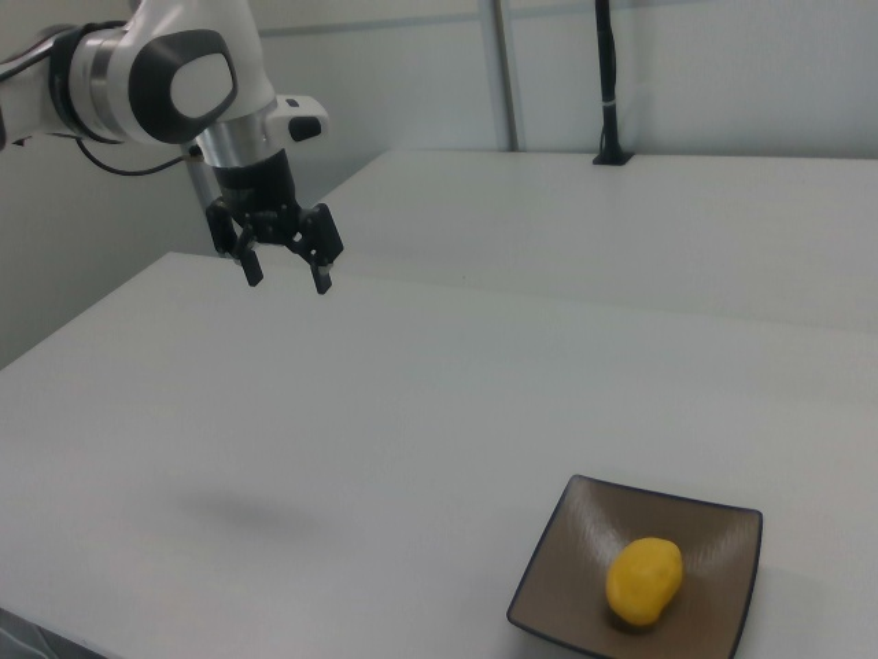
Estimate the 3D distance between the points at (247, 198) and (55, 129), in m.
0.184
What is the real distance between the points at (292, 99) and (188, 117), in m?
0.164
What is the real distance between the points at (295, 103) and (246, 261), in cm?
19.6
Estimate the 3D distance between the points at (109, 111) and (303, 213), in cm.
22.4
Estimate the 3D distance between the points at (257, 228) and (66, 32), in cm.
25.8
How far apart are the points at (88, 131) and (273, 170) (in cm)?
17.6
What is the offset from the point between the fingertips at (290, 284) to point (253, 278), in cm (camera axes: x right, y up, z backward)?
-4.4, 0.8, -0.7
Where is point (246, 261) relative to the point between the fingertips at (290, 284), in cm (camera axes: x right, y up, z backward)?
-4.8, 2.6, 0.8
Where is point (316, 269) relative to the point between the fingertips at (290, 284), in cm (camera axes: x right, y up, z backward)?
3.6, 1.4, 4.5
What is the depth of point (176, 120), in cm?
70.1
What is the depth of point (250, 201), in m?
0.842
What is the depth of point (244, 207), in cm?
84.8
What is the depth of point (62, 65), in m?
0.712
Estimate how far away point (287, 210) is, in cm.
86.6
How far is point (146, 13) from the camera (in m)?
0.707
